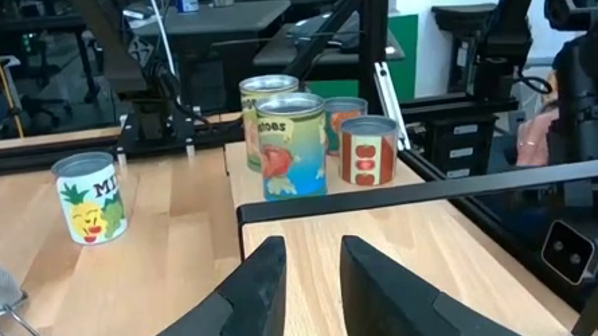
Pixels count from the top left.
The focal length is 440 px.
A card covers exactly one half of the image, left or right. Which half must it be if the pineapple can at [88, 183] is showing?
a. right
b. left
a. right
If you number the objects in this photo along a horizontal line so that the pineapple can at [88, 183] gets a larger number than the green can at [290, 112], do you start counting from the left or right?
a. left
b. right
b. right
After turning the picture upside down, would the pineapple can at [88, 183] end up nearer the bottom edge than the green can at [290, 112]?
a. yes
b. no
b. no
